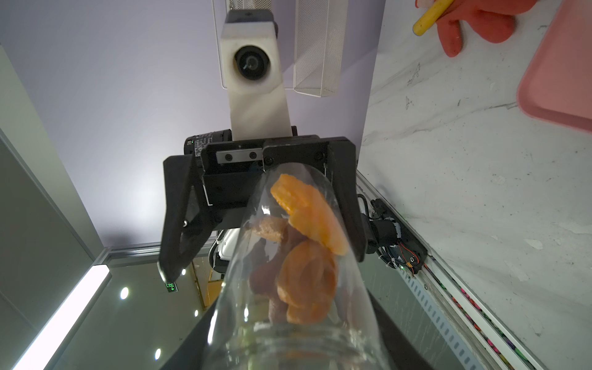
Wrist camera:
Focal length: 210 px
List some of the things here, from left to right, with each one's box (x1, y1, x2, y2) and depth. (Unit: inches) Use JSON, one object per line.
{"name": "yellow stick", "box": [413, 0, 454, 36], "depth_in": 14.6}
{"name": "red plush toy", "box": [437, 0, 536, 57], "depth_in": 11.2}

